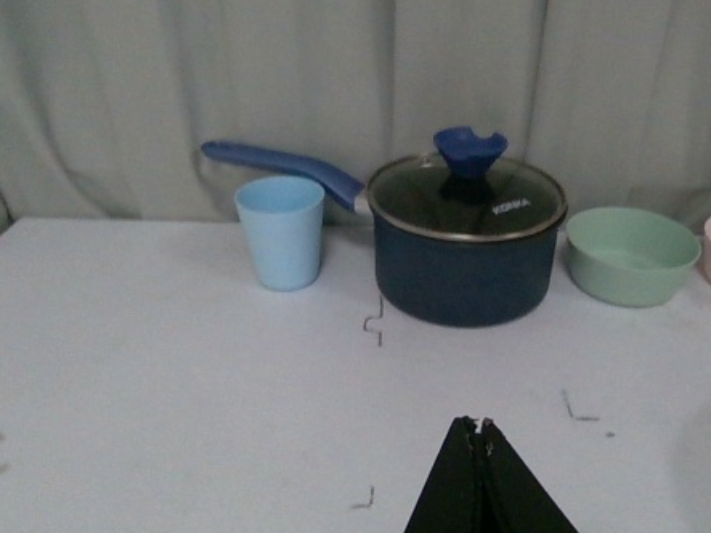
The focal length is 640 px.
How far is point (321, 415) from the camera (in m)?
0.456
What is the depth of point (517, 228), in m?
0.493
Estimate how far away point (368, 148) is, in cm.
60.7
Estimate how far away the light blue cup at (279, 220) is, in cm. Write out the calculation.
Actual size ≈ 10.3 cm
Edge pixels: (279, 175), (279, 289)
Size in the image = 289 − 175 = 114 px
Distance from the camera = focal length × actual size ÷ size in the image = 640 × 10.3 ÷ 114 = 57.8 cm
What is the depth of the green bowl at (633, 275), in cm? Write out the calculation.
Actual size ≈ 11.4 cm
Edge pixels: (568, 256), (698, 256)
Size in the image = 698 − 568 = 130 px
Distance from the camera = focal length × actual size ÷ size in the image = 640 × 11.4 ÷ 130 = 56.1 cm
